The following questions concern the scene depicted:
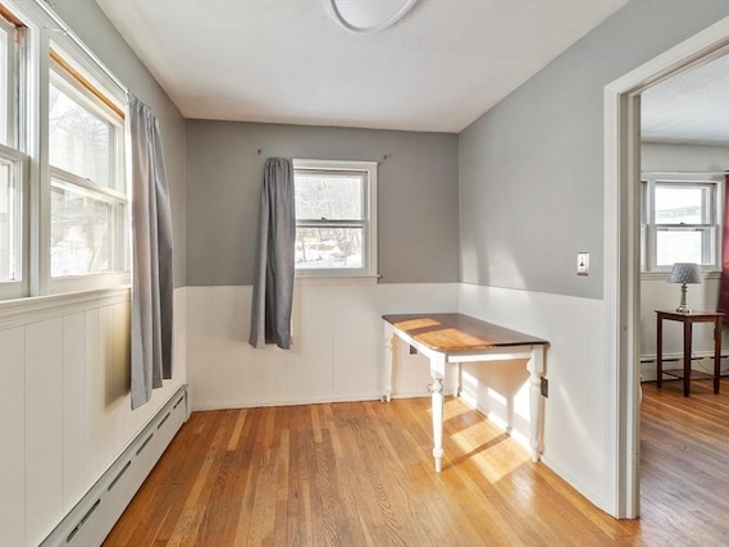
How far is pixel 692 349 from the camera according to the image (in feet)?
12.6

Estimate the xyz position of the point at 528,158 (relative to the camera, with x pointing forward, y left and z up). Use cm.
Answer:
(240, -104, 73)

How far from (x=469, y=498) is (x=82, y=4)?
2.79 meters

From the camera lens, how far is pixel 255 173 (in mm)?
3062

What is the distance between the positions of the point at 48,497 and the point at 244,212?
217 centimetres

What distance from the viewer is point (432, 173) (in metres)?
3.35

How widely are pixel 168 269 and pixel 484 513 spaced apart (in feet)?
6.85

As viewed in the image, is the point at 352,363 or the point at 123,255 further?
the point at 352,363

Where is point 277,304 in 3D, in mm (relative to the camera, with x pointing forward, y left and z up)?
(2973, 687, -242)

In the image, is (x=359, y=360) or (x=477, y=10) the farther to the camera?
(x=359, y=360)

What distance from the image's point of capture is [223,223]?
120 inches

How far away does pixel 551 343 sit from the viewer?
220 cm

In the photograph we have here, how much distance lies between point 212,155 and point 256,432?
2135 millimetres

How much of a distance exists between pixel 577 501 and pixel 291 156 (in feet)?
9.62

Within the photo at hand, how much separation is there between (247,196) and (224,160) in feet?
1.09

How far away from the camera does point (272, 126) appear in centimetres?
309

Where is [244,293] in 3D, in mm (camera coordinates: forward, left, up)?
(3071, 981, -167)

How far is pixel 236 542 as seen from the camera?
5.19 ft

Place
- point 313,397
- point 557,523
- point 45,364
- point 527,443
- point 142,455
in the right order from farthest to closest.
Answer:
point 313,397 → point 527,443 → point 142,455 → point 557,523 → point 45,364

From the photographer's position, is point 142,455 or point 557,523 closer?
point 557,523

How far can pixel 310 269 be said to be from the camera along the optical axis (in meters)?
3.18

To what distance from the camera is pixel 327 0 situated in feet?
5.33

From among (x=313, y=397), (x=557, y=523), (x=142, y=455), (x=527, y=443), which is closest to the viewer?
(x=557, y=523)
